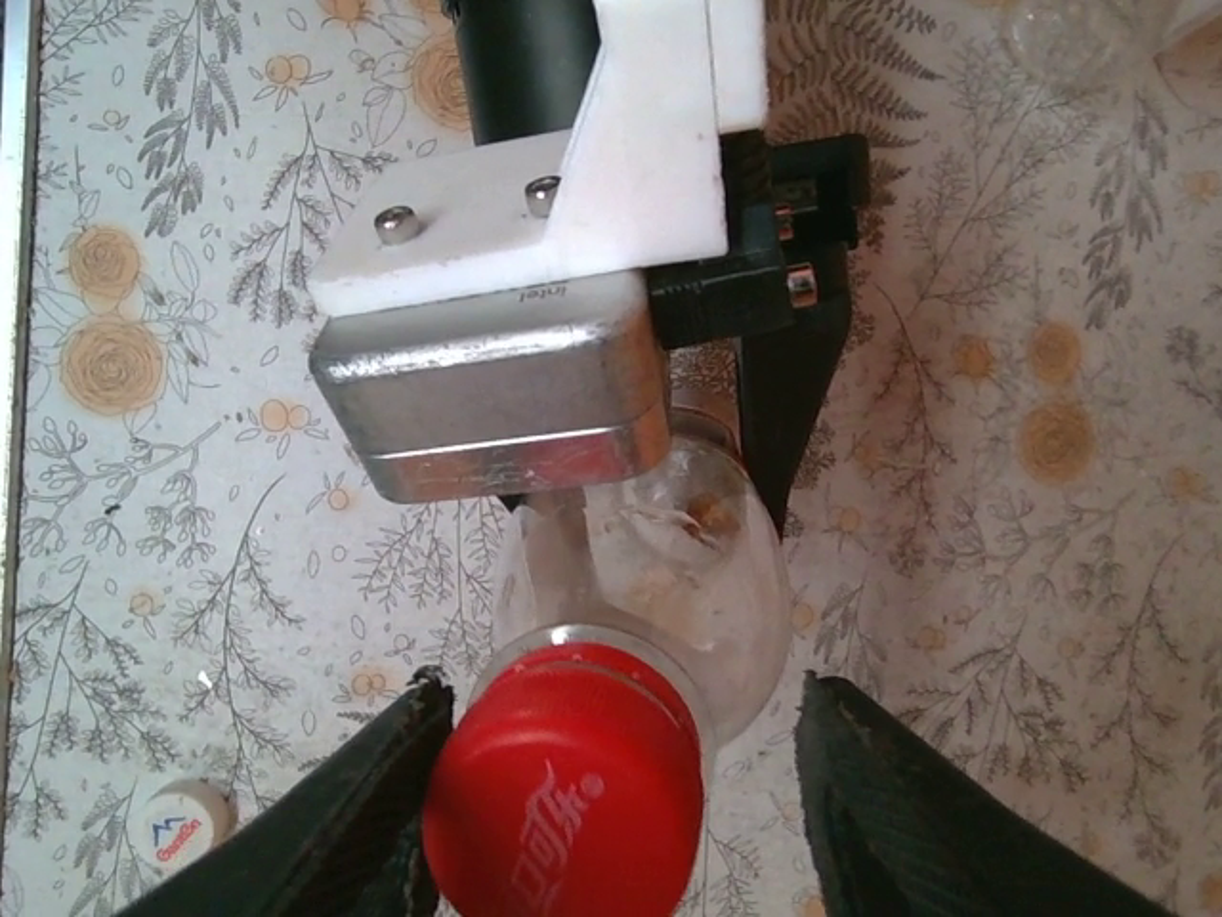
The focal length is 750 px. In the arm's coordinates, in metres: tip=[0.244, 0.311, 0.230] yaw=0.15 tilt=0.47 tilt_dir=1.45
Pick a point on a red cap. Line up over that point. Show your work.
Red cap: at (564, 784)
Going straight down, the gripper lands at: (629, 714)
Gap right in the image ≈ -0.010 m
Gap up in the image ≈ 0.001 m
Image right, in the arm's axes = (cos(yaw), sin(yaw)) = (cos(0.15), sin(0.15)) = (0.989, 0.149)
Image up, in the arm's axes = (-sin(yaw), cos(yaw)) = (-0.149, 0.989)
Move = gap right × image right + gap up × image up = -0.010 × (0.989, 0.149) + 0.001 × (-0.149, 0.989) = (-0.010, -0.001) m
New position = tip + move = (0.244, 0.311) + (-0.010, -0.001) = (0.234, 0.310) m
Distance to move = √((-0.010)² + (-0.001)²) = 0.010 m
Lined up to begin with (within 0.02 m)? 0.010 < 0.02, so yes
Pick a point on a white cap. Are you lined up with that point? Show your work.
White cap: at (182, 826)
Going straight down, the gripper lands at: (629, 714)
Gap right in the image ≈ -0.150 m
Gap up in the image ≈ -0.112 m
Image right, in the arm's axes = (cos(yaw), sin(yaw)) = (cos(0.15), sin(0.15)) = (0.989, 0.149)
Image up, in the arm's axes = (-sin(yaw), cos(yaw)) = (-0.149, 0.989)
Move = gap right × image right + gap up × image up = -0.150 × (0.989, 0.149) + (-0.112) × (-0.149, 0.989) = (-0.132, -0.133) m
New position = tip + move = (0.244, 0.311) + (-0.132, -0.133) = (0.112, 0.178) m
Distance to move = √((-0.132)² + (-0.133)²) = 0.187 m
Lined up (within 0.02 m)? 0.187 ≥ 0.02, so no
